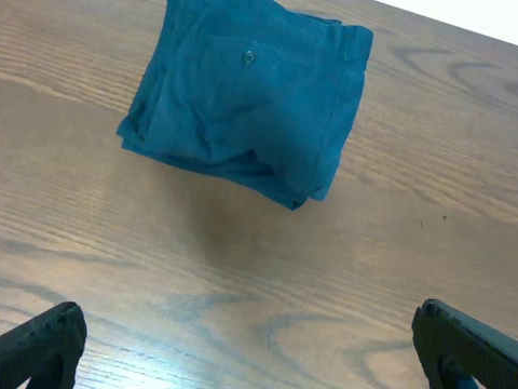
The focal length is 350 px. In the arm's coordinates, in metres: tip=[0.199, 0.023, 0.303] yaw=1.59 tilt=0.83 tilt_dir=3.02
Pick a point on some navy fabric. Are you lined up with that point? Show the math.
Navy fabric: at (237, 119)
Where the gripper would land if lowered vertically: (204, 325)
Error right in the picture ~ 0.023 m
Error up in the picture ~ 0.221 m
Picture right, in the arm's axes = (cos(yaw), sin(yaw)) = (cos(1.59), sin(1.59)) = (-0.019, 1.000)
Picture up, in the arm's axes = (-sin(yaw), cos(yaw)) = (-1.000, -0.019)
Move = error right * picture right + error up * picture up = 0.023 * (-0.019, 1.000) + 0.221 * (-1.000, -0.019) = (-0.221, 0.019) m
New position = tip + move = (0.199, 0.023) + (-0.221, 0.019) = (-0.022, 0.042) m
Length of the move = sqrt((-0.221)**2 + 0.019**2) = 0.222 m
Lined up (within 0.02 m)? 0.222 >= 0.02, so no
